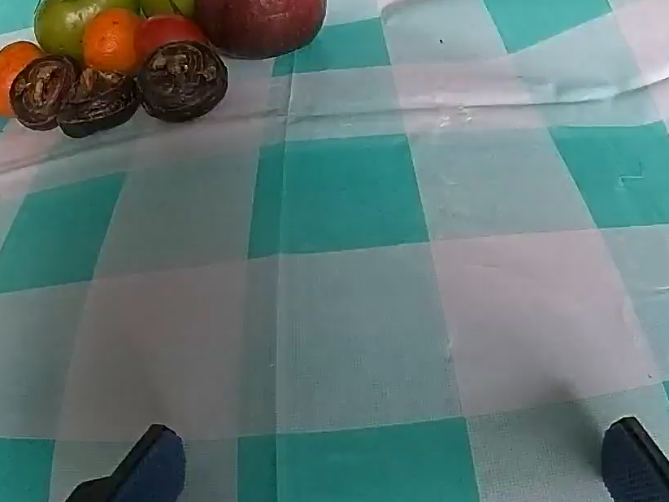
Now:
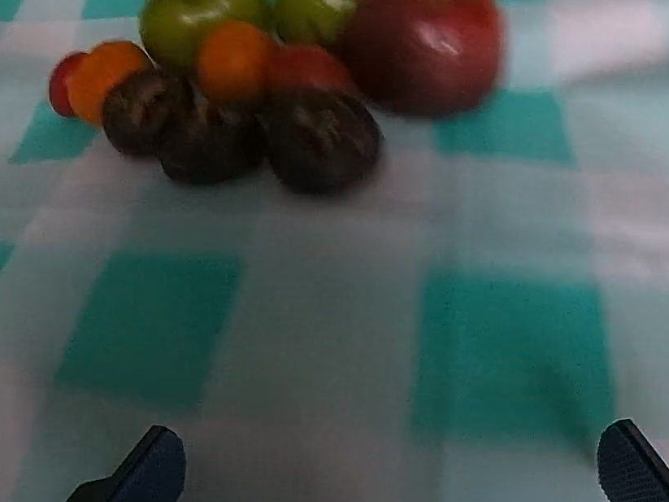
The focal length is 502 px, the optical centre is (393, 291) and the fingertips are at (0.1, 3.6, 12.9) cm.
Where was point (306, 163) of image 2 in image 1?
[166, 96]
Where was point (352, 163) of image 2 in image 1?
[200, 87]
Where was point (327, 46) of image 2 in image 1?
[182, 14]
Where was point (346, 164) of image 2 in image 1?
[195, 88]
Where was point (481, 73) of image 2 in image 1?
[304, 10]
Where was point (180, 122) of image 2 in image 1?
[72, 90]
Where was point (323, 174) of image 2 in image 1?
[180, 100]
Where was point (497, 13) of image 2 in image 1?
out of view
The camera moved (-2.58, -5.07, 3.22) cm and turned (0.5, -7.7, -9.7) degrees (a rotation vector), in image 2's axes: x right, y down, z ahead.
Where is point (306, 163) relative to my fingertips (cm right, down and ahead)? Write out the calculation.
In image 1: (166, 96)
Lens distortion: too large to triangulate
Depth by eye ~ 16.3 cm
Right of the camera ~ -2.9 cm
Down from the camera ~ -4.3 cm
From the fingertips = (right, down, depth) - fingertips = (-2.9, -4.3, 16.3) - (0.1, 3.6, 12.9) = (-3.0, -7.9, 3.4) cm
Would closing now pinch that exact spot? no
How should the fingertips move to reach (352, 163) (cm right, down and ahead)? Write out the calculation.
In image 1: (200, 87)
Lens distortion: too large to triangulate
Depth by eye ~ 16.4 cm
Right of the camera = (x - centre x) * depth / focal length = (352 - 393) * 16.4 / 502 = -1.3 cm
Down from the camera = (y - centre y) * depth / focal length = (163 - 291) * 16.4 / 502 = -4.2 cm
From the fingertips = (right, down, depth) - fingertips = (-1.3, -4.2, 16.4) - (0.1, 3.6, 12.9) = (-1.4, -7.8, 3.5) cm
Would closing now pinch that exact spot? no
